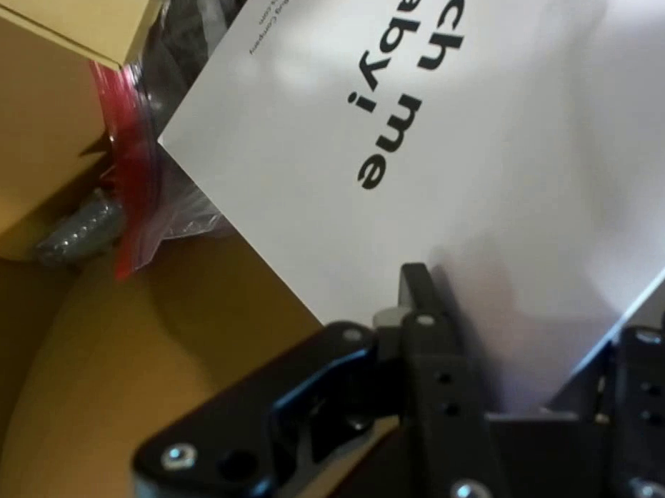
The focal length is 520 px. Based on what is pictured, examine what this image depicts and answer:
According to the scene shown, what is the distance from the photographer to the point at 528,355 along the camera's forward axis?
105 mm

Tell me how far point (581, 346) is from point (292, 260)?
0.375 ft

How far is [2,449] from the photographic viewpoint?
0.382 m

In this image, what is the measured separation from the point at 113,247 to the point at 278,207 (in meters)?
0.302

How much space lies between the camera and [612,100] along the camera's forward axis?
0.433ft

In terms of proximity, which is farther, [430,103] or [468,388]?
[430,103]

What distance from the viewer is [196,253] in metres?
0.370

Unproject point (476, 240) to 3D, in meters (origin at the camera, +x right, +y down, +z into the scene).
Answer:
(0.042, -0.002, 0.152)

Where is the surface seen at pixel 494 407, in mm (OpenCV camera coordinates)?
(40, 39, 129)

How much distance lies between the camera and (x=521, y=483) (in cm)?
8.1

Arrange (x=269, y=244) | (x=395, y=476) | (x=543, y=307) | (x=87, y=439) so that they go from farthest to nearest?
(x=87, y=439) → (x=269, y=244) → (x=543, y=307) → (x=395, y=476)

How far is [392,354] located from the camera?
0.122m

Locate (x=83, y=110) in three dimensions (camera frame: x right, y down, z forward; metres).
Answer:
(-0.192, -0.107, 0.411)

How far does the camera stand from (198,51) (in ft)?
1.193

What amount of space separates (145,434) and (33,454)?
0.099 meters

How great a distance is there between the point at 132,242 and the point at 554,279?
32.1 centimetres

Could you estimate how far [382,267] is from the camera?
0.575 feet

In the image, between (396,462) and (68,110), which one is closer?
(396,462)

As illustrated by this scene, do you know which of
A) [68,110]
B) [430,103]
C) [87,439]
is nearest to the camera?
[430,103]

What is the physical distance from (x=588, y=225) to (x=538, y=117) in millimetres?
36

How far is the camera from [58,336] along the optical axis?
403mm

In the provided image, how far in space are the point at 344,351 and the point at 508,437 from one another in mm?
38

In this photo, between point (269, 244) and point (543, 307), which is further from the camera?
point (269, 244)
